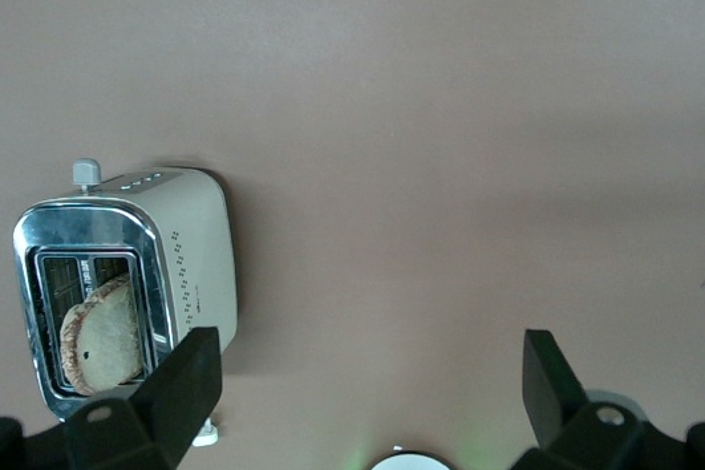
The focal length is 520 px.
<question>How far ahead of the fingertips is the toaster at pixel (153, 226), measured along the gripper's pointing direction (m)?</question>
<answer>Approx. 0.321 m</answer>
<question>Say whether the toaster at pixel (153, 226) is left of the gripper. Answer yes or no.</question>
<answer>Yes</answer>
